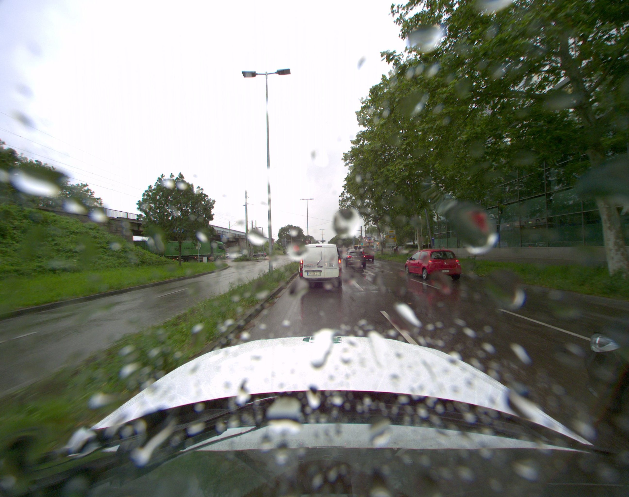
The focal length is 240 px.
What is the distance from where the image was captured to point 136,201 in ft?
69.4

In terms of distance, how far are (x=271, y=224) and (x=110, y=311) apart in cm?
666

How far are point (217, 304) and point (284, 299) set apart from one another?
3.95 meters

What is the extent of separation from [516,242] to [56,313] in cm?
4431

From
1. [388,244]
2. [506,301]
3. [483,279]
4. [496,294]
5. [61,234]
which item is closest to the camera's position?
[506,301]

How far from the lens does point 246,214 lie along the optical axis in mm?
42974

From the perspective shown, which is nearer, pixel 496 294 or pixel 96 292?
pixel 496 294

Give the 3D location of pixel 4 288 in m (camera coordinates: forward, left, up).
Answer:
(10.45, 13.93, -1.80)

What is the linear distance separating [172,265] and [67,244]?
7.44m

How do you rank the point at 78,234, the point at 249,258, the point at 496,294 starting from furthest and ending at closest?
the point at 249,258 → the point at 78,234 → the point at 496,294

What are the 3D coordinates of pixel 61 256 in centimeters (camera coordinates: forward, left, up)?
(1663, 1821, -65)

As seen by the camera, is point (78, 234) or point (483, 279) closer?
point (483, 279)

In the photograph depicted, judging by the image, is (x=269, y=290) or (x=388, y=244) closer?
(x=269, y=290)

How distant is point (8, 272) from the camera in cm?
1237

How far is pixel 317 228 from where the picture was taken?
29.7 ft

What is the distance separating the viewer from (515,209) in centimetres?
3280

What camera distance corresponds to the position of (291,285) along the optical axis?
9822 millimetres

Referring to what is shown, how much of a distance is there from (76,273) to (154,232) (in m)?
6.35

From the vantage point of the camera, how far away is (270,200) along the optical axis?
452 inches

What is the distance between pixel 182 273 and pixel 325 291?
12.7m

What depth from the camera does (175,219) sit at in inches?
984

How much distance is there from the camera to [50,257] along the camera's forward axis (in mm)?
15506

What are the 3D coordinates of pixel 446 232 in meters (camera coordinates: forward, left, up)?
(35.29, -19.18, 2.24)
